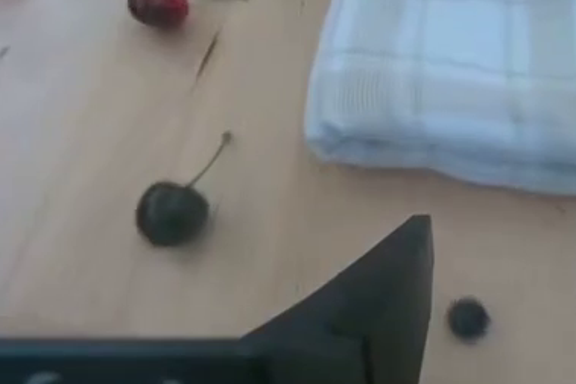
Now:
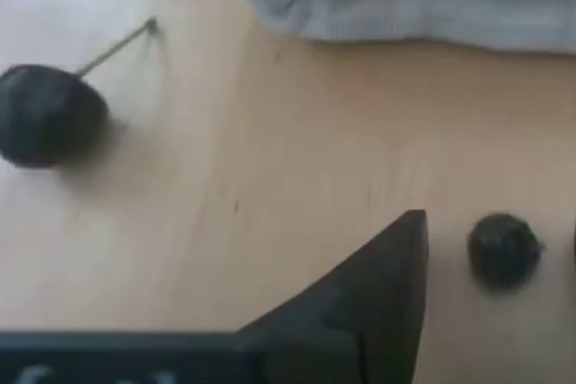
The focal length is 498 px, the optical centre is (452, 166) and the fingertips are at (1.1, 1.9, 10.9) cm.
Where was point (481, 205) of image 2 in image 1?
[455, 288]
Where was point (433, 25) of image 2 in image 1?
[431, 164]
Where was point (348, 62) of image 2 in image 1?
[370, 178]
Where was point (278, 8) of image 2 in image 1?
[329, 148]
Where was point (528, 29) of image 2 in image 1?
[492, 174]
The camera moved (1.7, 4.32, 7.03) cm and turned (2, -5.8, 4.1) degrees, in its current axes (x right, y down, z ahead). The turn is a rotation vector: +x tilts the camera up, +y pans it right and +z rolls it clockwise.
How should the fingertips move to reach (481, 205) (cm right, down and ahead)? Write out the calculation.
In image 1: (455, 288)
Lens distortion: small
With the camera's turn undone = (455, 288) rotated by (-2, 5.8, -4.1) degrees = (515, 305)
Parallax in y = 305 - 205 = 100 px
Pixels from centre = 305 - 166 = 139 px
Depth = (focal length * move down - pixels from centre * move ahead) / parallax = (498 * 4.32 - 139 * 7.03) / 100 = (2151.36 - 977.17) / 100 = 1174.19 / 100 = 11.7 cm
Right of the camera = (x - centre x) * depth / focal length = (481 - 452) * 11.7 / 498 = 0.7 cm
Down from the camera = (y - centre y) * depth / focal length = (205 - 166) * 11.7 / 498 = 0.9 cm
Offset = (right, down, depth) - fingertips = (0.7, 0.9, 11.7) - (1.1, 1.9, 10.9) = (-0.4, -1.0, 0.8) cm
Is that point where the fingertips would close? maybe
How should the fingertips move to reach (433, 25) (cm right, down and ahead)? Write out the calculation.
In image 1: (431, 164)
Lens distortion: small
With the camera's turn undone = (431, 164) rotated by (-2, 5.8, -4.1) degrees = (482, 181)
Parallax in y = 181 - 25 = 156 px
Pixels from centre = 181 - 166 = 15 px
Depth = (focal length * move down - pixels from centre * move ahead) / parallax = (498 * 4.32 - 15 * 7.03) / 156 = (2151.36 - 105.45) / 156 = 2045.91 / 156 = 13.1 cm
Right of the camera = (x - centre x) * depth / focal length = (433 - 452) * 13.1 / 498 = -0.5 cm
Down from the camera = (y - centre y) * depth / focal length = (25 - 166) * 13.1 / 498 = -3.7 cm
Offset = (right, down, depth) - fingertips = (-0.5, -3.7, 13.1) - (1.1, 1.9, 10.9) = (-1.6, -5.6, 2.2) cm
Is that point where the fingertips would close? no
